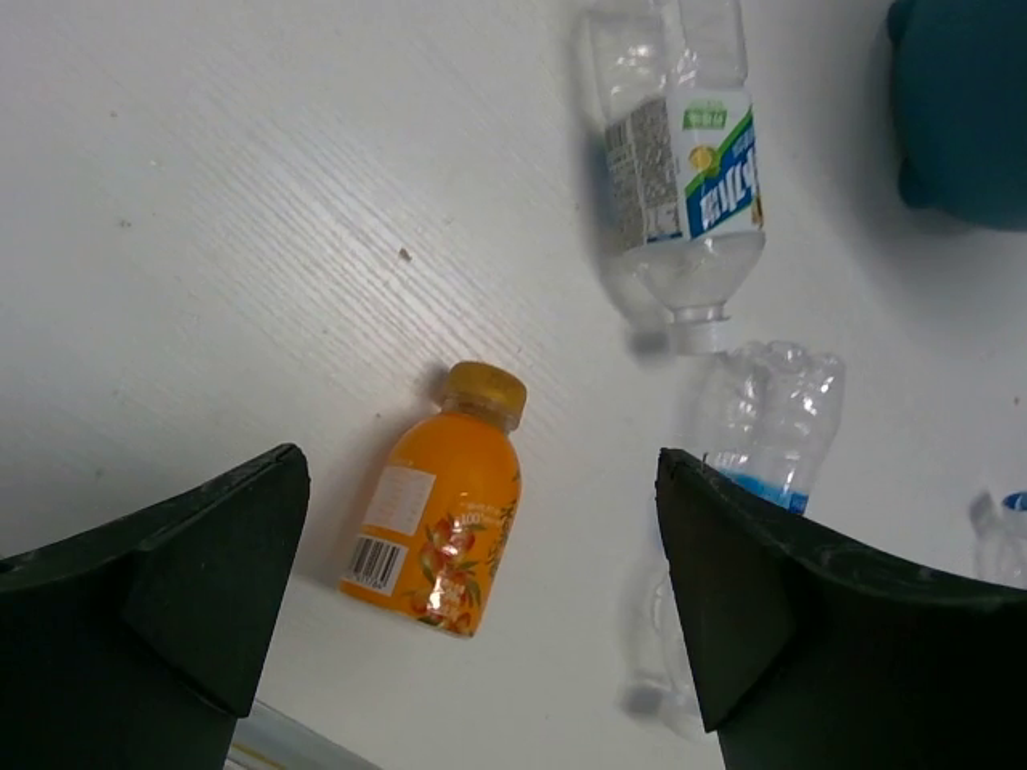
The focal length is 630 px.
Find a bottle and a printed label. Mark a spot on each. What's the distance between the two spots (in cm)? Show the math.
Bottle: at (440, 514), depth: about 25.3 cm
Printed label: at (682, 151), depth: about 29.6 cm
Offset across the image: about 19.6 cm
Depth offset = 29.6 - 25.3 = 4.3 cm
Distance = sqrt(offset across the image^2 + depth offset^2) = sqrt(19.6^2 + 4.3^2) = 20.1 cm
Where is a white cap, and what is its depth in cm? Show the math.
Location: (694, 337)
Edges: (671, 339), (726, 336)
Span in the image = sqrt((726 - 671)^2 + (339 - 336)^2) = 55 px
Real span: about 2.8 cm
Distance = focal length * real span / span in the image = 630 * 2.8 / 55 = 32.1 cm
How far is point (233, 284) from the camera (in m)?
0.278
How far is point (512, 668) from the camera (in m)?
0.343
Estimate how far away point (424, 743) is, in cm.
32.6
